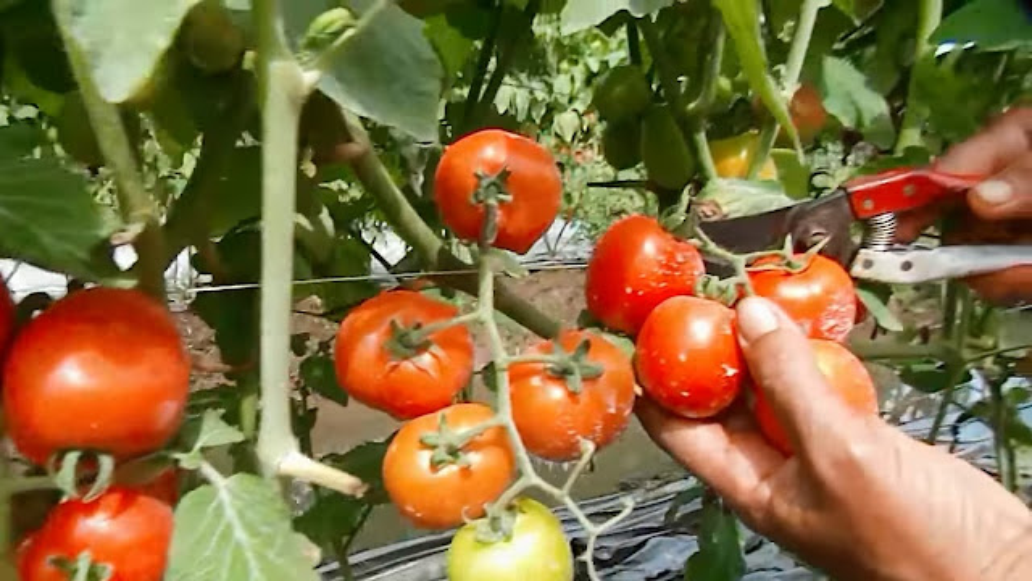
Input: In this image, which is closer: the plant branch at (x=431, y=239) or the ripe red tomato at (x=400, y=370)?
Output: ripe red tomato
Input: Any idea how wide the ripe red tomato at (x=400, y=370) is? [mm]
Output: 63
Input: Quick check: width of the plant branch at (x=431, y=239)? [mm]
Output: 14
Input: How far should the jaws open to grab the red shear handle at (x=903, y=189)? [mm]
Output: 22
